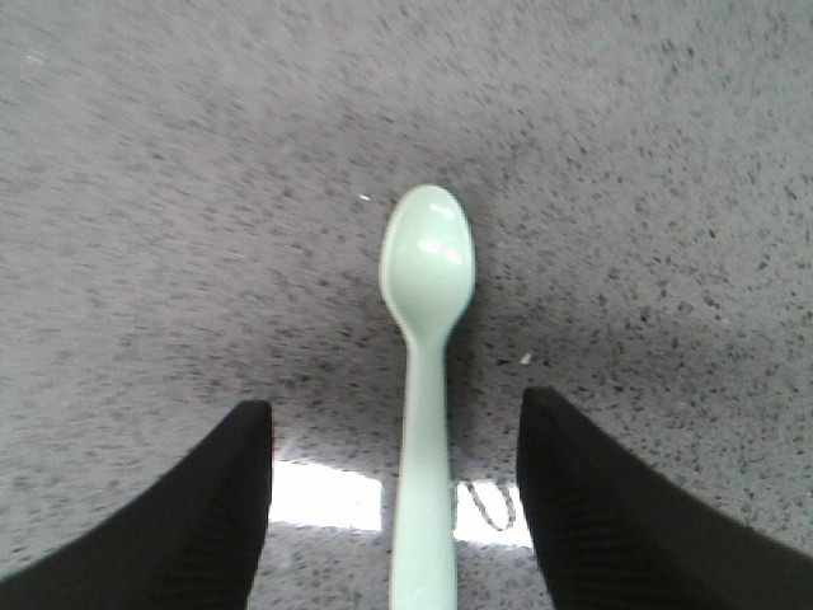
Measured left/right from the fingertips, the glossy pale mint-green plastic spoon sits 1.5cm to the right.
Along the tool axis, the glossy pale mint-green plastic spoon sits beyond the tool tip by 11.6cm.
